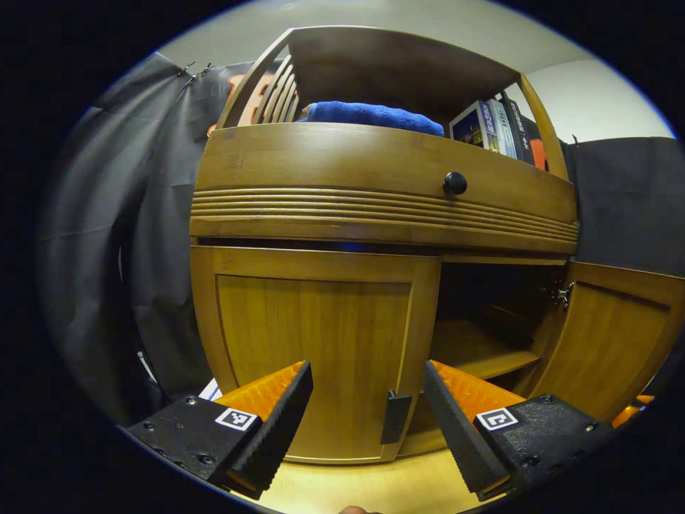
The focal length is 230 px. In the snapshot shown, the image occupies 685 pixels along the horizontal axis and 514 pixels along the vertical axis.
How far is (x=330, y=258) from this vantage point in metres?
0.216

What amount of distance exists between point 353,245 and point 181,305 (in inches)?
22.98

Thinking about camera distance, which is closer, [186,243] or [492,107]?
[492,107]

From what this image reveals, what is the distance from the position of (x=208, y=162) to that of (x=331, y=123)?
14.3 cm

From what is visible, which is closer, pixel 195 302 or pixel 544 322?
pixel 195 302

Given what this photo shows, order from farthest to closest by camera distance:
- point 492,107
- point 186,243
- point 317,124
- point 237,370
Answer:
1. point 186,243
2. point 492,107
3. point 237,370
4. point 317,124

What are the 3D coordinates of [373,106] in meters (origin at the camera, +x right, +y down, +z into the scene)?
(0.032, -0.217, 0.228)

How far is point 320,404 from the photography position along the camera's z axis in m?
0.244

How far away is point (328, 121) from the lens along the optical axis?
0.739 ft

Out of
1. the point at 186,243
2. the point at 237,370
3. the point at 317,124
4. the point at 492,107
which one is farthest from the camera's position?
the point at 186,243

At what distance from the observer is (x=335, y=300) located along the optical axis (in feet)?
0.739

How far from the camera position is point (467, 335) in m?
0.415

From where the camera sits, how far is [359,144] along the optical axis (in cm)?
20.6

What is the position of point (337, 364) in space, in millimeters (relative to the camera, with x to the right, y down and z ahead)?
(-9, 139, 235)

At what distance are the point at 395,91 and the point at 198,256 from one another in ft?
2.210

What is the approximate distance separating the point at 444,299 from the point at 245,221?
496 millimetres

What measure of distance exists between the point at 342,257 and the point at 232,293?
0.419ft

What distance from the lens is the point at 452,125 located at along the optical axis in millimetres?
463

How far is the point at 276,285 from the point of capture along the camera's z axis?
0.729 feet

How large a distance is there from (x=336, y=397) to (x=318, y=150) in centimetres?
32.8

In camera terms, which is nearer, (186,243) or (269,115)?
(269,115)

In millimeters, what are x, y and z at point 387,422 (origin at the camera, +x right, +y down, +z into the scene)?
(53, 266, 238)

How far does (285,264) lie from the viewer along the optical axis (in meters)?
0.217
